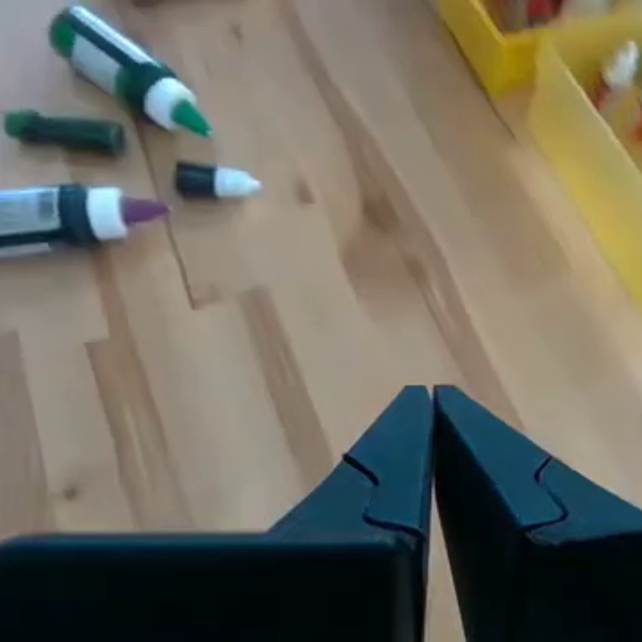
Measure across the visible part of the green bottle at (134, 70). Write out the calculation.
Actual span ≈ 3.1 cm
Opposite edges: (117, 95), (147, 53)
Span in pixels = √((147 − 117)² + (95 − 53)²) = 52 px
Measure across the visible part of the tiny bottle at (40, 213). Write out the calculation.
Actual span ≈ 3.3 cm
Opposite edges: (39, 188), (43, 252)
Span in pixels = √((43 − 39)² + (252 − 188)²) = 64 px
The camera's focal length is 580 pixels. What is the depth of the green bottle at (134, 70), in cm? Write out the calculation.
Depth = focal length × actual span / span in pixels = 580 × 3.1 / 52 = 34.6 cm
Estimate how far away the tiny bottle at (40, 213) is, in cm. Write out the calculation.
Depth = focal length × actual span / span in pixels = 580 × 3.3 / 64 = 29.9 cm
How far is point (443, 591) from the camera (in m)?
0.271
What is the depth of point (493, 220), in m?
0.360
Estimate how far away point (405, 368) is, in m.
0.315
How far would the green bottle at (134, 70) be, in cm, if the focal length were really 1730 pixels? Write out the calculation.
Depth = focal length × actual span / span in pixels = 1730 × 3.1 / 52 = 103.1 cm
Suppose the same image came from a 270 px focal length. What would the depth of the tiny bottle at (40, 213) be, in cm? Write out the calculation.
Depth = focal length × actual span / span in pixels = 270 × 3.3 / 64 = 13.9 cm
